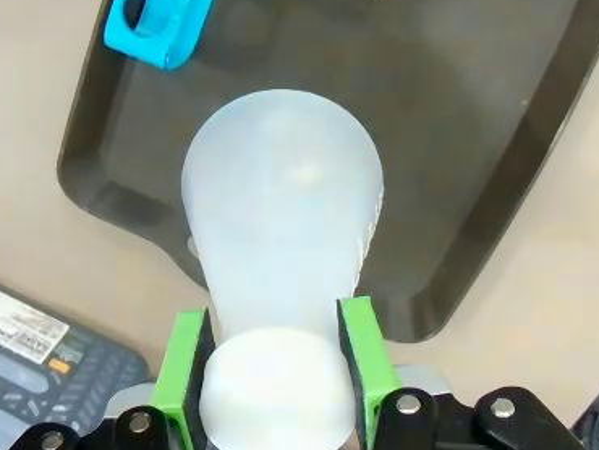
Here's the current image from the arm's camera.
Relative to the camera, the grey basket near [10, 368] sits at a depth of 38 cm.
Relative to the camera, the point at [80, 203] sits at a depth of 38 cm.
Relative to the camera, the point at [301, 423] sits at a depth of 13 cm.
Relative to the camera, the dark rectangular plastic tray near [512, 188] sits at a depth of 36 cm.
Relative to the camera, the point at [536, 246] sits at a depth of 40 cm.
Relative to the camera, the point at [42, 258] sits at a depth of 44 cm.
The point at [471, 211] has a depth from the camera of 39 cm.
